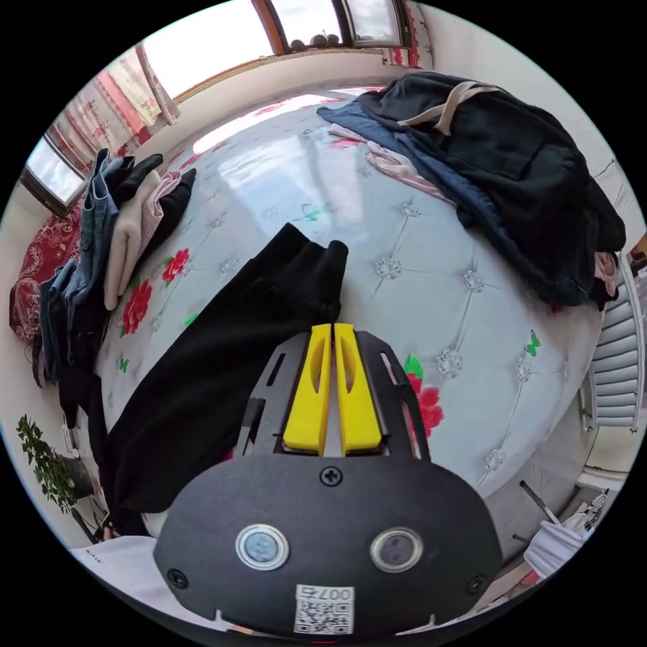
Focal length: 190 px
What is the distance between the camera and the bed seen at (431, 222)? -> 22.4 centimetres
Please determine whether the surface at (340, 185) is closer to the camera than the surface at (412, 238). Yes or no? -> No
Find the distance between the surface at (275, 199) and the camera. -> 28.7 centimetres
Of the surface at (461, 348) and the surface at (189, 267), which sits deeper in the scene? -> The surface at (189, 267)
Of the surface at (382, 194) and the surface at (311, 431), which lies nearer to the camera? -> The surface at (311, 431)
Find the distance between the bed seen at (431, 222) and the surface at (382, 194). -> 9.2 centimetres
